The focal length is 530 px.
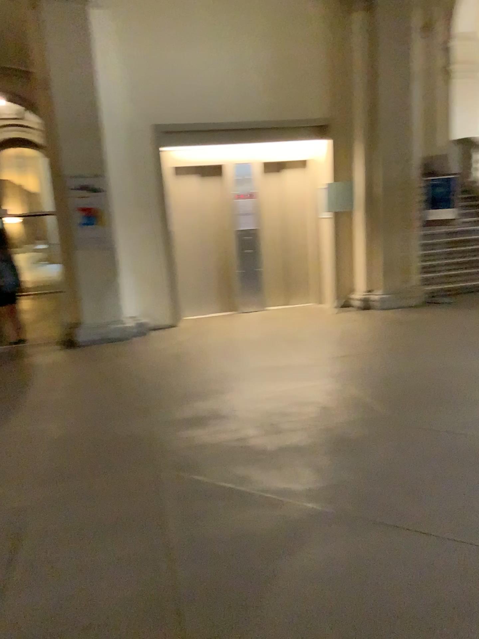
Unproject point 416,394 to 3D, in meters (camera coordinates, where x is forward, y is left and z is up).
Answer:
(4.19, -1.41, -0.65)

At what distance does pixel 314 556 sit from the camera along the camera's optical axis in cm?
237

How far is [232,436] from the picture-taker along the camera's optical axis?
369cm

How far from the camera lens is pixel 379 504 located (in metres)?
2.73

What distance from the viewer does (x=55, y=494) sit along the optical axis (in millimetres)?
3047

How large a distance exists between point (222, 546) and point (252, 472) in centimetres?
73

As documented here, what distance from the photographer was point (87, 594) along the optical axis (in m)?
2.23

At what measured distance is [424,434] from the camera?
348 cm

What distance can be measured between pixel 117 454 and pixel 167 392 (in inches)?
47.6

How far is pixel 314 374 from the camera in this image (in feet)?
16.0

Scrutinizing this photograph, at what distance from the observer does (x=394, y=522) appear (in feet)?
8.47

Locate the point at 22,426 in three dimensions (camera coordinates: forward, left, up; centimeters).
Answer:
(405, 165, -87)

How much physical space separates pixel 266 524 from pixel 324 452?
844 mm

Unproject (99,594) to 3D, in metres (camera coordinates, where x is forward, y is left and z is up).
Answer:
(2.23, 0.58, -1.18)

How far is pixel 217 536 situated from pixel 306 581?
52 cm

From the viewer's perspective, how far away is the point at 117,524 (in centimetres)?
271
